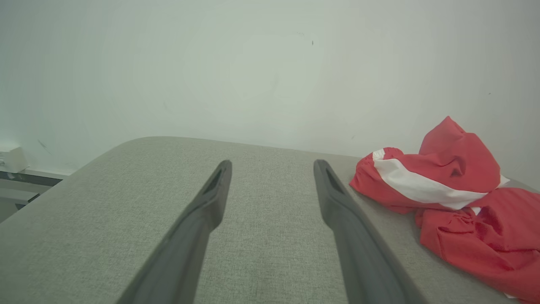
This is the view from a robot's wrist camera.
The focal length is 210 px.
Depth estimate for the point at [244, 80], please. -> 58.6 cm
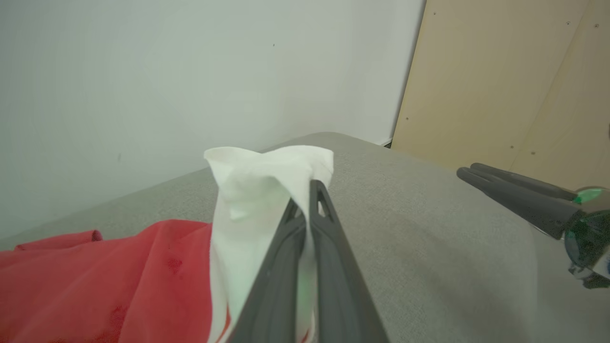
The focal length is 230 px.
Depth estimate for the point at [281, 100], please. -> 67.9 cm
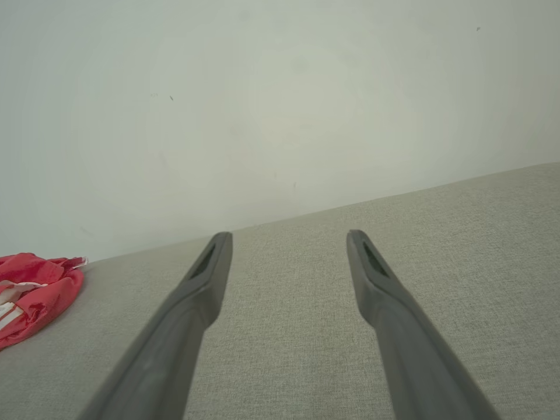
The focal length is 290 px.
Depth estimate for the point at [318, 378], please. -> 20.6 cm
